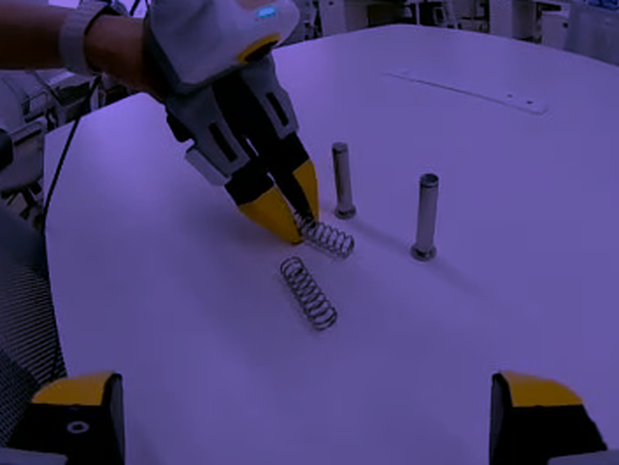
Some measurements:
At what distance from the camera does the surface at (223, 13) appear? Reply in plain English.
The depth is 0.155 meters.
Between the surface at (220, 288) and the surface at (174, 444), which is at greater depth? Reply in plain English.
The surface at (220, 288).
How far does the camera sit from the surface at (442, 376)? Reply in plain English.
About 0.174 meters.
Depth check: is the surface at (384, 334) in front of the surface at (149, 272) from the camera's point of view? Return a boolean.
true
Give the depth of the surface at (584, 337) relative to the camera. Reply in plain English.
About 0.169 meters from the camera.
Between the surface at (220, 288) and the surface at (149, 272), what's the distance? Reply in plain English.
Around 0.064 meters.
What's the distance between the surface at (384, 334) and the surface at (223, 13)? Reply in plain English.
Somewhere around 0.191 meters.
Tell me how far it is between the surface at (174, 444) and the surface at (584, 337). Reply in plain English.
The distance is about 0.234 meters.
